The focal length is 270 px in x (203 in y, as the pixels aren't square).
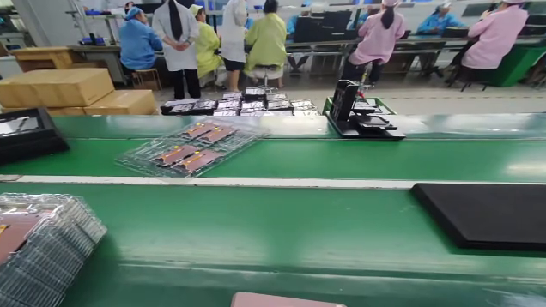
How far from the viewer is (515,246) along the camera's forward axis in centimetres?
52.4

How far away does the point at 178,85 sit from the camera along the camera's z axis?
356.4 centimetres

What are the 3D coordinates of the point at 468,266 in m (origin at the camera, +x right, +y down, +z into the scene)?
(0.329, 0.256, 0.472)

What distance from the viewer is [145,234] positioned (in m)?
0.473

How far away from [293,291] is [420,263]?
234 mm

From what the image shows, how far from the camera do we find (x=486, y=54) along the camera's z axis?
3.867m

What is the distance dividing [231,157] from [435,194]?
0.510 metres

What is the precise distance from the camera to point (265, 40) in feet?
11.549

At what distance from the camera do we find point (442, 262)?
474 millimetres

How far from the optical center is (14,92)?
64.50 inches

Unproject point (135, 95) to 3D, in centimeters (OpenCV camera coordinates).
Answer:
(-103.8, -58.0, 206.2)

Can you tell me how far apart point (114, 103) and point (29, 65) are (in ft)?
10.667

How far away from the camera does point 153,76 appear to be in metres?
3.737

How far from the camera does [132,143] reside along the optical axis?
886 millimetres

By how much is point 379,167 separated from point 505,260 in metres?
0.395

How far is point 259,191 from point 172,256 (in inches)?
11.61

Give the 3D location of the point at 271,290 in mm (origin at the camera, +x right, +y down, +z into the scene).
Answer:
(0, 279, 375)

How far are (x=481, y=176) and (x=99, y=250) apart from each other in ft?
3.062
